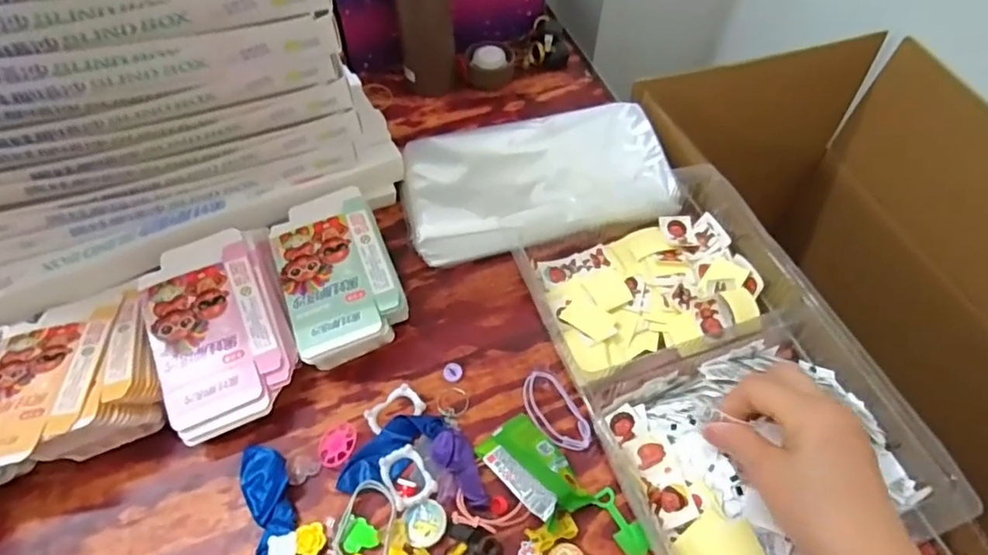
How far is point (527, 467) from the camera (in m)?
0.414
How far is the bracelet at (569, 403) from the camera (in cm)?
45.2
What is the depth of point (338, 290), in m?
0.473
